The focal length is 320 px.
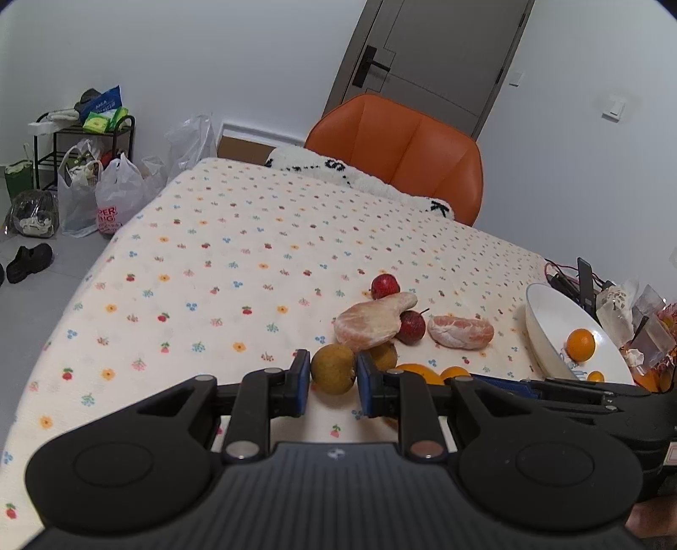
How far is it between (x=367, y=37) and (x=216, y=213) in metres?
1.491

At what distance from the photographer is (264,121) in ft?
4.734

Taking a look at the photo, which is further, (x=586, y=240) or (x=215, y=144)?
(x=215, y=144)

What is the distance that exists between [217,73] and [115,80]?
60.2 cm

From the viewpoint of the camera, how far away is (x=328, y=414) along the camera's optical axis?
0.165 meters

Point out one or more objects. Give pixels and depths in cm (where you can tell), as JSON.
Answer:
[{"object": "small brown-yellow fruit", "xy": [333, 369], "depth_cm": 14.8}, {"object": "white bowl", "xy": [546, 322]}, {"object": "small orange", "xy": [581, 345], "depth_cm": 27.9}, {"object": "counter", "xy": [212, 254], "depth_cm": 23.9}, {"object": "orange chair", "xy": [398, 152], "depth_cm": 79.0}]

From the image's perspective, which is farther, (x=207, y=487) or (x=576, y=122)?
(x=576, y=122)

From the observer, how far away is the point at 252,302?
214 mm

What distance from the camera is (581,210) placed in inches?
36.15

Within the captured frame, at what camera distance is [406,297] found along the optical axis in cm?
23.2

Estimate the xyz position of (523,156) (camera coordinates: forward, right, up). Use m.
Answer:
(1.238, 0.906, 0.615)

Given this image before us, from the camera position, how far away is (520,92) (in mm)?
1230

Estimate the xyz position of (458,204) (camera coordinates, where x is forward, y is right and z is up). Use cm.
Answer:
(72.4, 30.4, 19.4)

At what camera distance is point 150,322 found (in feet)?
0.550

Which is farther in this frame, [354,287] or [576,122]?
[576,122]

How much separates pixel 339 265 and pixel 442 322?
10.6cm

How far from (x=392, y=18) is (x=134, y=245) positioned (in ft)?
5.397

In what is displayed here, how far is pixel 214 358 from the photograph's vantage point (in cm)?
16.7
